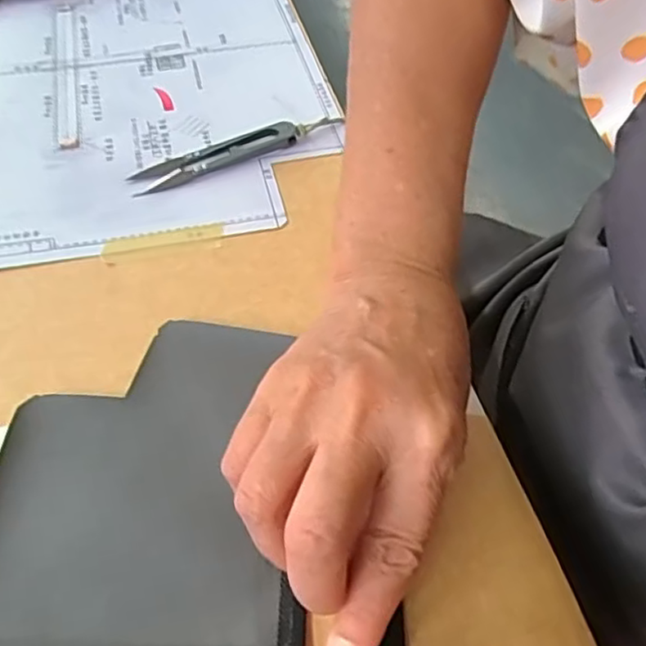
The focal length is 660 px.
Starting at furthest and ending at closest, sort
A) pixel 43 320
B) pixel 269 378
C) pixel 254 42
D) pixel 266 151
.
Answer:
pixel 254 42, pixel 266 151, pixel 43 320, pixel 269 378

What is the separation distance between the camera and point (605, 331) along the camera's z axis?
0.983ft

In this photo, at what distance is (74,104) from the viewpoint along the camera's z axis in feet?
1.38

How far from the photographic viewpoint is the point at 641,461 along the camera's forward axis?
27.1 cm

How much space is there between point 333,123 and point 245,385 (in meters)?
0.20

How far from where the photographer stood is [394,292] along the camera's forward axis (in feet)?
0.85

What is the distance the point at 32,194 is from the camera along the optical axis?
0.37 m

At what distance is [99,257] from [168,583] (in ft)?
0.57

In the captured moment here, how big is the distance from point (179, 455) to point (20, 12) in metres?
0.39

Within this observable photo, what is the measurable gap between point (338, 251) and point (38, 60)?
30.2 cm

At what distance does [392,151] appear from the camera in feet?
0.93

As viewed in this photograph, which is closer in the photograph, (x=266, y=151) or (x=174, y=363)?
(x=174, y=363)

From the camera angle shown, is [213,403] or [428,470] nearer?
[428,470]

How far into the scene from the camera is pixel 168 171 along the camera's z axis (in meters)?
0.38

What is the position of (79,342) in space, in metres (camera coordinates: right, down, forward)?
(-0.116, 0.009, 0.313)

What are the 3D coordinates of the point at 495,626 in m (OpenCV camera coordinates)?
(0.063, 0.111, 0.243)

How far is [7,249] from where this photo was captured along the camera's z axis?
0.34m

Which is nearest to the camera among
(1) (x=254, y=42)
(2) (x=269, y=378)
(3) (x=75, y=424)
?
(2) (x=269, y=378)

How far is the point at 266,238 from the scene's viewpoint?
0.36 m

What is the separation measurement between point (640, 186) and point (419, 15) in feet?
0.43

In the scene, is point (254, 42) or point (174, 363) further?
point (254, 42)

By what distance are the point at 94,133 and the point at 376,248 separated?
22.9 cm

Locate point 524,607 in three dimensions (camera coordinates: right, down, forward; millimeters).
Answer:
(75, 106, 247)
